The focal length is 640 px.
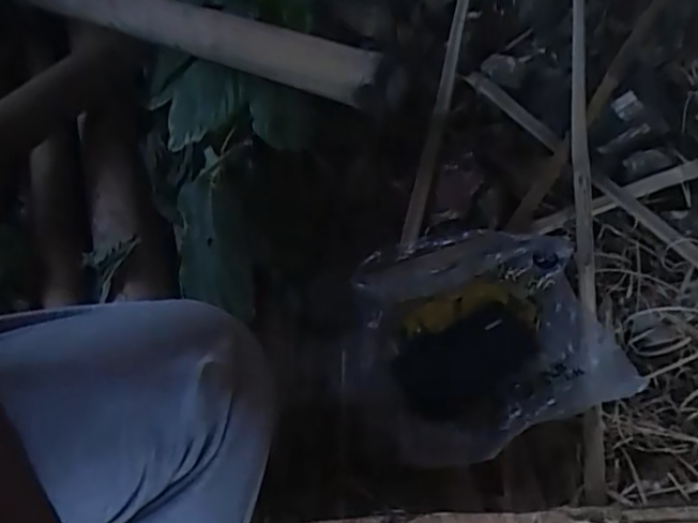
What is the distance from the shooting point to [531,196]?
2.714ft

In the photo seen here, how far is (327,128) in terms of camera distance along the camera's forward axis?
0.771 m

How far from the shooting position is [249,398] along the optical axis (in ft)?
1.506

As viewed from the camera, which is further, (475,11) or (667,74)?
(475,11)

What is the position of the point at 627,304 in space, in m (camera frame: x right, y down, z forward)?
(0.342, 0.053, 0.785)

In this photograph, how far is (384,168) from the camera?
2.783ft

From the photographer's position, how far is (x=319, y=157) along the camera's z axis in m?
0.843

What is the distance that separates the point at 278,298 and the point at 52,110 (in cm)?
39.4

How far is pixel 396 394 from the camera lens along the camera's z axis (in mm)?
703

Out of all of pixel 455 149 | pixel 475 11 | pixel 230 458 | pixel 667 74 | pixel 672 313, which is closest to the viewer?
pixel 230 458

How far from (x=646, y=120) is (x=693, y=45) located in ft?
0.686

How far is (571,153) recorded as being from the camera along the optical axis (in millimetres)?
859

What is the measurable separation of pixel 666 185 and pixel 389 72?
0.462m

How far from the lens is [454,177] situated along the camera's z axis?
854 mm

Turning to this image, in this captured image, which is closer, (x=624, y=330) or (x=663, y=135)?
(x=624, y=330)

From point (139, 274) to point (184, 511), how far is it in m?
0.302

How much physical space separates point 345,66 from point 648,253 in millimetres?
467

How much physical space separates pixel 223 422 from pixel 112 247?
0.307 metres

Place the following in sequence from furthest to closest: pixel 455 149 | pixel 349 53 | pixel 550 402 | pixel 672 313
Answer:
pixel 455 149 > pixel 672 313 > pixel 550 402 > pixel 349 53

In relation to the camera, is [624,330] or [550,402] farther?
[624,330]

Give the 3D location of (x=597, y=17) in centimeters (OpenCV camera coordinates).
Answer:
(40.0, -39.2, 102.9)

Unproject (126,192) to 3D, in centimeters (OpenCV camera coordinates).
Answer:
(-24.3, -7.6, 70.1)

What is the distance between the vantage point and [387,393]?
704 mm
